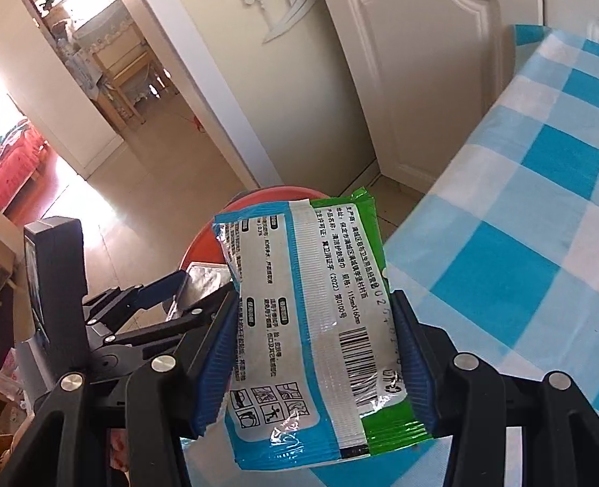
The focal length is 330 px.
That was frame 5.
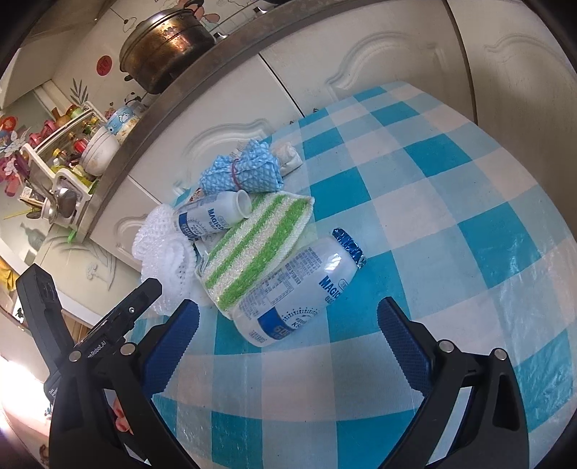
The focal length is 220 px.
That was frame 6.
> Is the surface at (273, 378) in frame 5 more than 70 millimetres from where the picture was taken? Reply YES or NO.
YES.
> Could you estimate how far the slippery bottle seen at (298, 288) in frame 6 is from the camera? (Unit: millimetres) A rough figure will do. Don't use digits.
One hundred thirty-one millimetres.
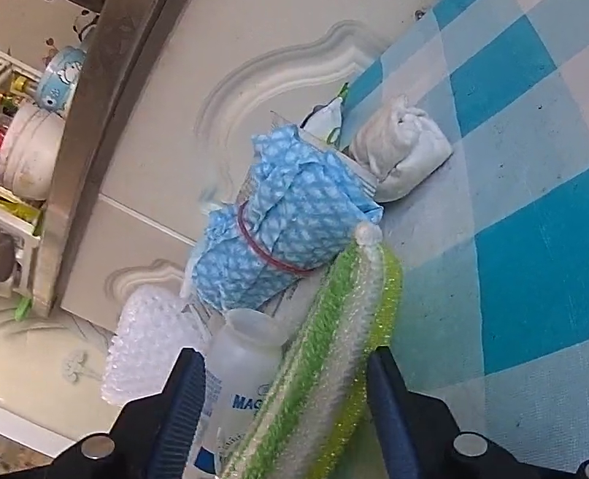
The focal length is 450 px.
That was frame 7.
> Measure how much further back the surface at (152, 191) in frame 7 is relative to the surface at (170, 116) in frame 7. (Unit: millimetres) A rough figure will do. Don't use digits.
Eighty-eight millimetres.
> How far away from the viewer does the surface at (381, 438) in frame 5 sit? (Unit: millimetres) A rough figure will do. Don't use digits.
Ninety-four millimetres.
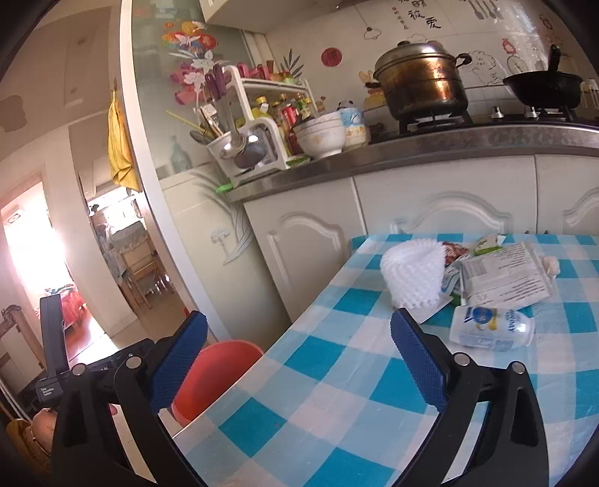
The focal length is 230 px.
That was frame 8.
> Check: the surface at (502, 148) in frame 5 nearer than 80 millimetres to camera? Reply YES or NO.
NO.
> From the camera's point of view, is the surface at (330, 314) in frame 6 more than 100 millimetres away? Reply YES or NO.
YES.
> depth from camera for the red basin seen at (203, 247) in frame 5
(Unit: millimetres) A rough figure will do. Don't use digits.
Three hundred eighty-one millimetres.
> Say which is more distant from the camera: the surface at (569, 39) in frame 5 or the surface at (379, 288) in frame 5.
The surface at (569, 39) in frame 5.
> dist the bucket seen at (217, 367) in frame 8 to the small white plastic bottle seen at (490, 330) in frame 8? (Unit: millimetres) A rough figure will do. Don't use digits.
Five hundred nine millimetres.
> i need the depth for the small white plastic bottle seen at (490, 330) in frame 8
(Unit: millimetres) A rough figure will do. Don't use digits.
One hundred fifty-one millimetres.
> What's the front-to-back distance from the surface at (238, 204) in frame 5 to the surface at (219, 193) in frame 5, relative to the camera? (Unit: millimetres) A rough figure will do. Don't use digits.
Nine hundred twenty-four millimetres.
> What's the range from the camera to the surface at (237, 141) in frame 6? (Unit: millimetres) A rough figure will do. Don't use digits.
Four hundred fifteen millimetres.
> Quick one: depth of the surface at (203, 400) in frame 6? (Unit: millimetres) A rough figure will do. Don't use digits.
One hundred fifty-five millimetres.
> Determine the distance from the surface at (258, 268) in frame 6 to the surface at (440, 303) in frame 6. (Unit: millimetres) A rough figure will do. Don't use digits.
One hundred forty-one millimetres.
